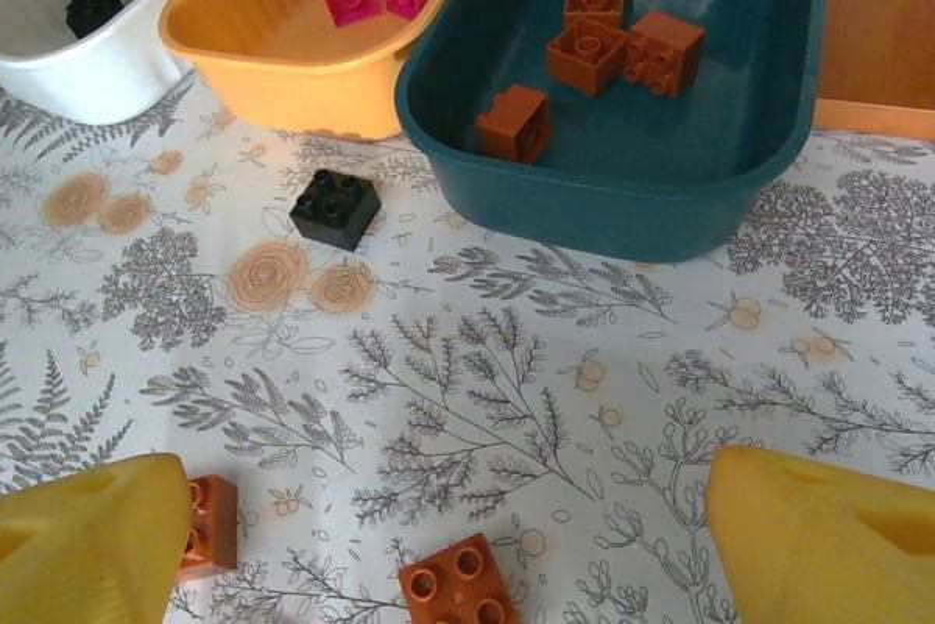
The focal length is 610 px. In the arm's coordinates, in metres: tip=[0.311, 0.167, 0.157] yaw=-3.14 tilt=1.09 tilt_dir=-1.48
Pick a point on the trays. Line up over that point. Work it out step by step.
Trays: at (608, 211)
Going straight down, the gripper lands at: (512, 592)
Error right in the image ≈ 0.049 m
Error up in the image ≈ 0.122 m
Image right, in the arm's axes = (cos(yaw), sin(yaw)) = (cos(-3.14), sin(-3.14)) = (-1.000, -0.002)
Image up, in the arm's axes = (-sin(yaw), cos(yaw)) = (0.002, -1.000)
Move = error right * image right + error up * image up = 0.049 * (-1.000, -0.002) + 0.122 * (0.002, -1.000) = (-0.049, -0.122) m
New position = tip + move = (0.311, 0.167) + (-0.049, -0.122) = (0.262, 0.045) m
Length of the move = sqrt((-0.049)^2 + (-0.122)^2) = 0.131 m
Lined up to begin with (within 0.02 m)? 0.131 >= 0.02, so no
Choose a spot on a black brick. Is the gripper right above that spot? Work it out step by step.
Black brick: at (334, 208)
Going straight down, the gripper lands at: (512, 592)
Error right in the image ≈ -0.071 m
Error up in the image ≈ 0.164 m
Image right, in the arm's axes = (cos(yaw), sin(yaw)) = (cos(-3.14), sin(-3.14)) = (-1.000, -0.002)
Image up, in the arm's axes = (-sin(yaw), cos(yaw)) = (0.002, -1.000)
Move = error right * image right + error up * image up = -0.071 * (-1.000, -0.002) + 0.164 * (0.002, -1.000) = (0.071, -0.164) m
New position = tip + move = (0.311, 0.167) + (0.071, -0.164) = (0.382, 0.003) m
Length of the move = sqrt(0.071^2 + (-0.164)^2) = 0.179 m
Lined up (within 0.02 m)? 0.179 >= 0.02, so no
